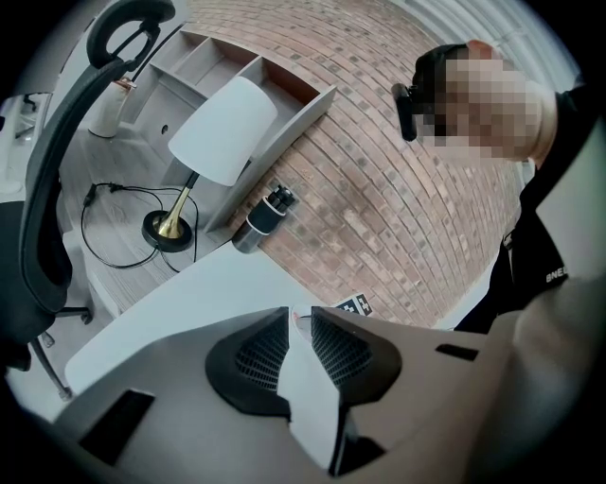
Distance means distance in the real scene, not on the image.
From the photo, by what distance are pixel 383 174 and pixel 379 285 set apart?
0.493 meters

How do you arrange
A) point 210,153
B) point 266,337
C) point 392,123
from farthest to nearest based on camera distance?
point 392,123
point 210,153
point 266,337

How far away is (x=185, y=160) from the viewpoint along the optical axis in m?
0.172

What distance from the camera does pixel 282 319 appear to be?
3.82 inches

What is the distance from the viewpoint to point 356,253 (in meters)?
0.571

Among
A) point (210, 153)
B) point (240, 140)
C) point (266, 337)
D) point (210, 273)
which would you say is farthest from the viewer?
point (210, 273)

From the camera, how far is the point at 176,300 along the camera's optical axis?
8.10 inches

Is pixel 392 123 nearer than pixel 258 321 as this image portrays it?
No

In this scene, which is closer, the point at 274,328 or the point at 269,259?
the point at 274,328

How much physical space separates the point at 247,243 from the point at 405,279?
2.383 feet

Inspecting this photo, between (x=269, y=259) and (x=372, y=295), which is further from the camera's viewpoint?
(x=372, y=295)

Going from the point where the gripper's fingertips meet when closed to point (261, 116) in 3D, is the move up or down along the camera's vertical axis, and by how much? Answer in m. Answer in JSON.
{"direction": "up", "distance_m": 0.283}

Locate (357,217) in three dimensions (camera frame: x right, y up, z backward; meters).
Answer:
(0.212, 0.087, -0.528)

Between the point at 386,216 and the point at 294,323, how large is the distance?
20.38 inches

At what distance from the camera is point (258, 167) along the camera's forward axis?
39.3 cm

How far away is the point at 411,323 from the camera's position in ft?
2.292

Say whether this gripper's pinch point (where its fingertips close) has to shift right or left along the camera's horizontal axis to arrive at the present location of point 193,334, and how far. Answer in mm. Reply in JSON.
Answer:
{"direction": "left", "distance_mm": 67}

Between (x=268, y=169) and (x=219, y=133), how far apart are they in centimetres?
31.8

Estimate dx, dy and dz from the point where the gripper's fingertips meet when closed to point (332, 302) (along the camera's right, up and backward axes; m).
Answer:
(0.138, -0.249, -0.537)

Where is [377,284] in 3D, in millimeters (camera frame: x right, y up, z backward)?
(351, -206, -612)

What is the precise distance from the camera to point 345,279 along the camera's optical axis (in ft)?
1.994

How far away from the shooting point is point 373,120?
417mm

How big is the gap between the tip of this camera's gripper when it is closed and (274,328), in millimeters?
36

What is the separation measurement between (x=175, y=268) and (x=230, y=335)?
0.307 meters

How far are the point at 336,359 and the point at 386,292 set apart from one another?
69.6 centimetres

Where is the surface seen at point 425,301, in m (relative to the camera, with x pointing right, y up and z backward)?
(0.716, -0.355, -0.645)

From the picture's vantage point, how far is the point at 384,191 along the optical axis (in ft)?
1.619
